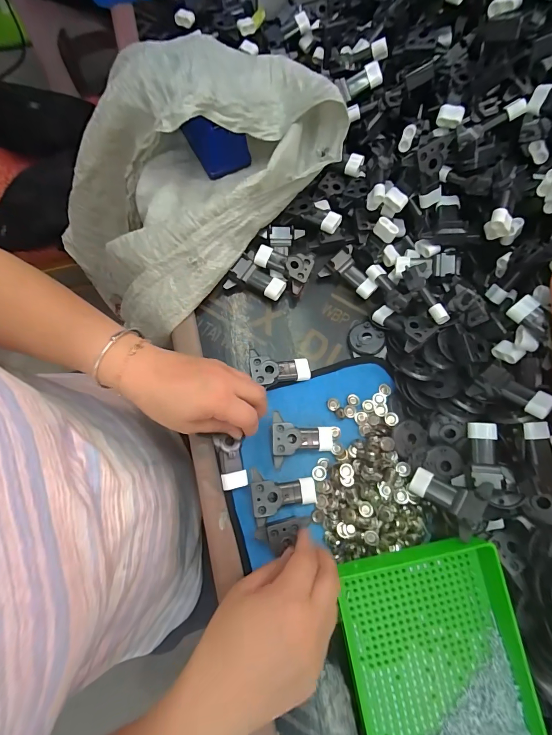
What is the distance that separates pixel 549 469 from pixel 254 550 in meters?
0.281

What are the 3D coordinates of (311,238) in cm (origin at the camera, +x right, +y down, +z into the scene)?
(4.4, -16.0, 42.5)

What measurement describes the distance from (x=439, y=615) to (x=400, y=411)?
192 millimetres

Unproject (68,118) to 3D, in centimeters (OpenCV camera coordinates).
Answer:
(-47.7, -57.1, 78.6)

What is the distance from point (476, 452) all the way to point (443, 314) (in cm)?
13.9

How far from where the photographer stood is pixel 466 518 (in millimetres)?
303

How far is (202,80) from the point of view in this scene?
1.205 ft

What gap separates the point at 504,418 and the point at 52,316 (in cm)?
41.9

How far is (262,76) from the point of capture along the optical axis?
41.8 centimetres

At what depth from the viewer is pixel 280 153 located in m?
0.379

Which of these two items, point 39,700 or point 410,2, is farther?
point 410,2

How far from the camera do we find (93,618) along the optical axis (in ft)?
0.839

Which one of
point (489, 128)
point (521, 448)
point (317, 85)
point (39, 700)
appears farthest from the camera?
point (317, 85)

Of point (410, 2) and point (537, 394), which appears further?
point (410, 2)

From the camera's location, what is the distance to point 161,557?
35.1 cm

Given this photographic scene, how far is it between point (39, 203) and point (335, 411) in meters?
0.733

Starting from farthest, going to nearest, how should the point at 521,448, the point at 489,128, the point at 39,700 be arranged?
the point at 489,128 → the point at 521,448 → the point at 39,700

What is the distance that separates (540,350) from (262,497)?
0.973ft

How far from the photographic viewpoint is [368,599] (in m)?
0.313

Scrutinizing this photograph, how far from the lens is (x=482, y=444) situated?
0.333 meters

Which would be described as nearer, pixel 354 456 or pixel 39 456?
pixel 39 456

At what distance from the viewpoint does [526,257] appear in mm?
345

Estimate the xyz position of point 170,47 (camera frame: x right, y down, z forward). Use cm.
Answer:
(-12.6, -38.1, 40.8)
